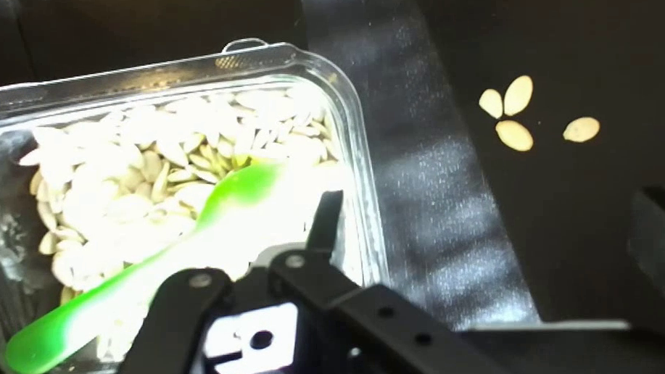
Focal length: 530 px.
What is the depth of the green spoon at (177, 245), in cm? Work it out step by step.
Actual size: about 15.6 cm
Opposite edges: (6, 363), (293, 167)
Apparent size = sqrt((293 - 6)^2 + (363 - 167)^2) = 348 px
Depth = focal length * actual size / apparent size = 530 * 15.6 / 348 = 23.8 cm
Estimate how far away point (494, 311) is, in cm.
31.7
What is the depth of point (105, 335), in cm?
25.1
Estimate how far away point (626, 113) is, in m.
0.29
